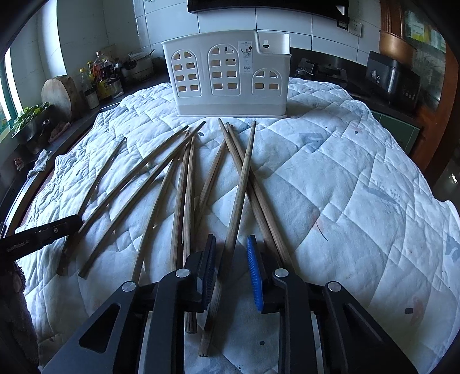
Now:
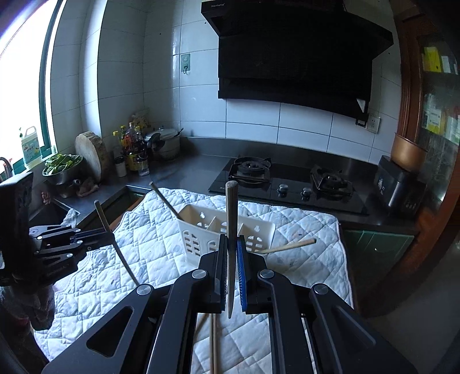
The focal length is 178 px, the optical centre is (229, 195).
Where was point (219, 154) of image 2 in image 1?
hidden
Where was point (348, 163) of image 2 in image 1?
[335, 61]
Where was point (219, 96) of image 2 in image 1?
[189, 10]
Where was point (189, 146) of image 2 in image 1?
[162, 65]
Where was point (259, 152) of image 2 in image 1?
hidden
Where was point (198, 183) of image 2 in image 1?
hidden
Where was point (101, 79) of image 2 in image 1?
[62, 28]
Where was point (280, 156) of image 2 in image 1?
hidden
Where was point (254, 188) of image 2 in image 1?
hidden
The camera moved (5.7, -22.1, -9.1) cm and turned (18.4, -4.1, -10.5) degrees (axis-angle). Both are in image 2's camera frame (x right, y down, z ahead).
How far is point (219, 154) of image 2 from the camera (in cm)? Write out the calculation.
Match in image 1: hidden, so can't triangulate
Estimated depth ≈ 113.9 cm
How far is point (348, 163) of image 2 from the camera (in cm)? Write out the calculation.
Match in image 1: (335, 61)
Lens distortion: too large to triangulate
Estimated depth ≈ 92.7 cm
